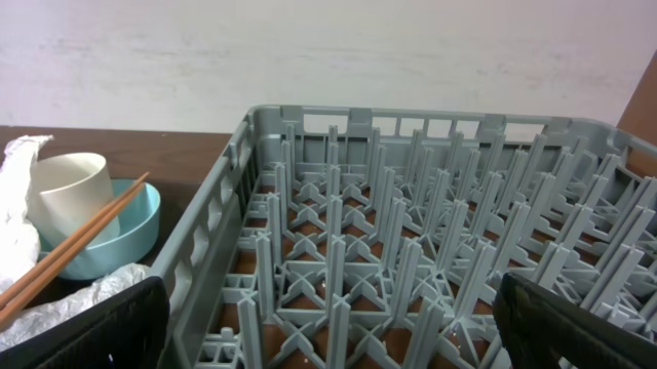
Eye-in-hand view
[request] If I'm looking through this camera, how far away is the spot at (x=118, y=214) in m? Number only.
[reply] 0.331
[request] Depth of the spot at (x=103, y=193) from the viewer in m? Number only.
[reply] 0.301
[request] Does the spot at (x=513, y=260) or the spot at (x=410, y=33) sit farther from the camera?
[reply] spot at (x=410, y=33)
[request] Find the depth of the spot at (x=561, y=81). Use m. Number only.
[reply] 0.544
[request] Find the depth of the spot at (x=594, y=165). Use m. Number only.
[reply] 0.419
[request] Tell me the distance between the camera and the spot at (x=426, y=222). Use m. Number only.
[reply] 0.342
